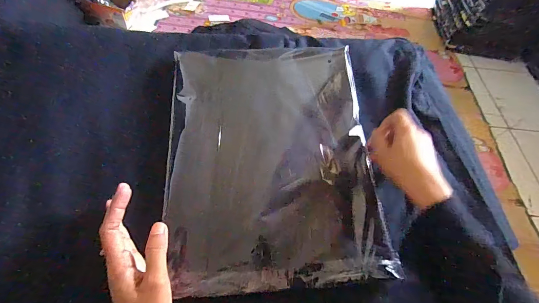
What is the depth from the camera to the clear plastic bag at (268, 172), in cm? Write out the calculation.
Edge pixels: (282, 49), (282, 290)
Real span parallel to the image plane ~ 31.4 cm
Apparent span = 290 - 49 = 241 px
Focal length ~ 290 px
Distance from the camera = focal length * real span / apparent span = 290 * 31.4 / 241 = 37.8 cm
